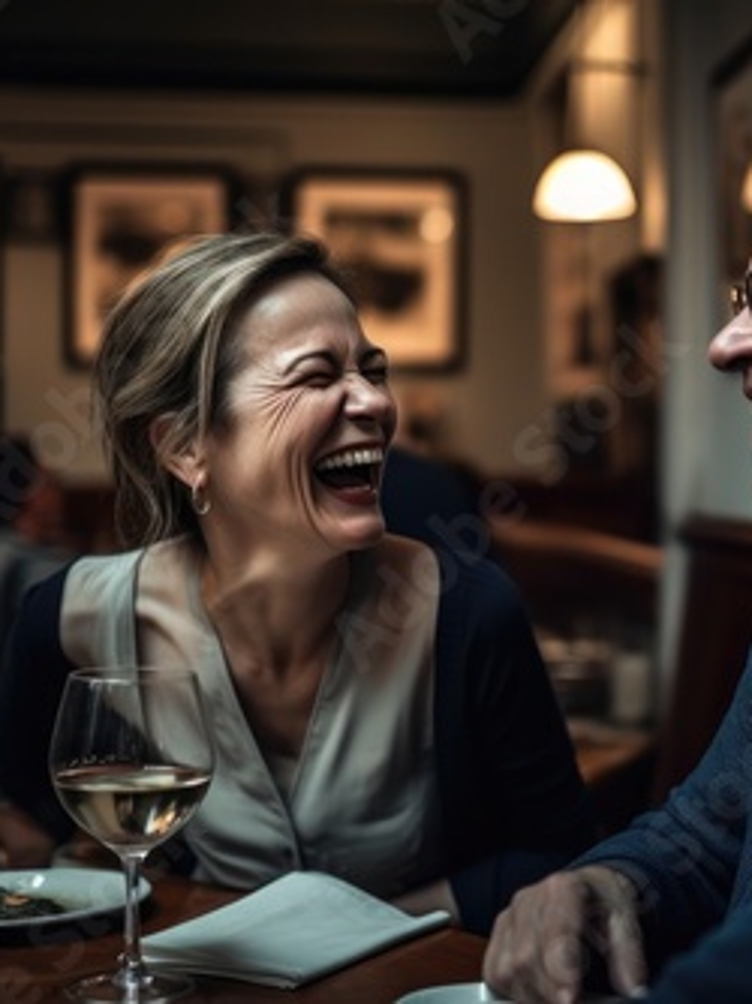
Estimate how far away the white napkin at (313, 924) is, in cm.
150.6
